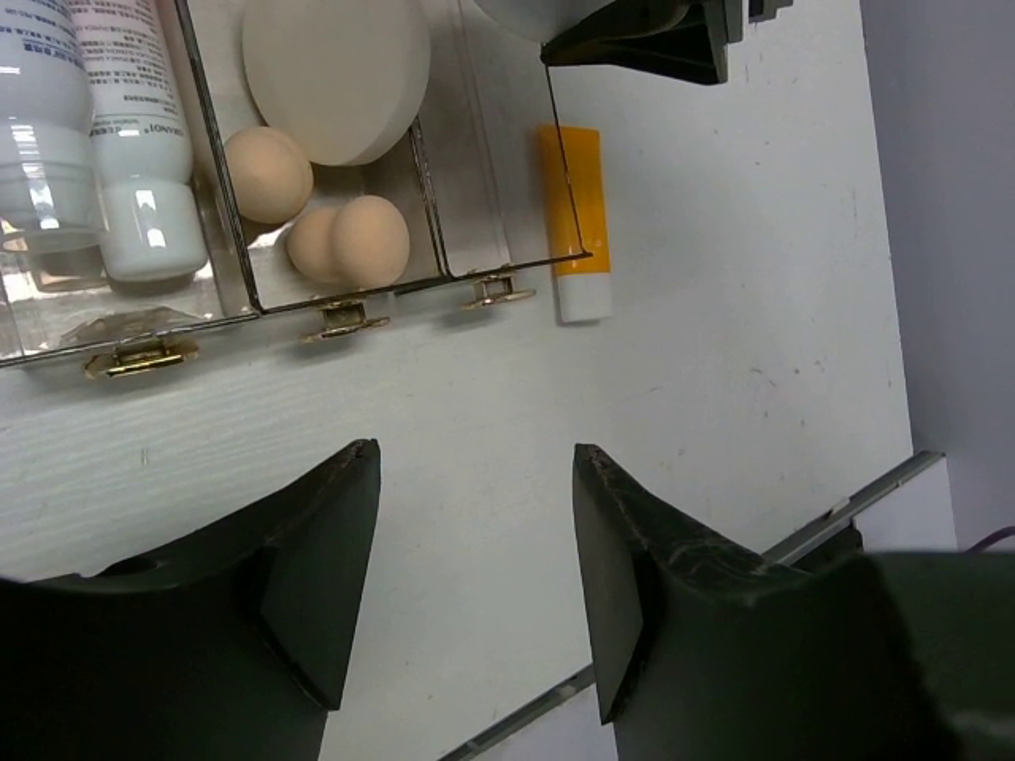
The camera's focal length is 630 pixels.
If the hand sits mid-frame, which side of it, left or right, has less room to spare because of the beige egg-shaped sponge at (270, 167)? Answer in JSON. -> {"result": "left"}
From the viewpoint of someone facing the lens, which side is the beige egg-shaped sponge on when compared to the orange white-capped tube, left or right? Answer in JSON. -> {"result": "right"}
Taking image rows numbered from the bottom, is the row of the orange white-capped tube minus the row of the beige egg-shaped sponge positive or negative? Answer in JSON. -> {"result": "negative"}
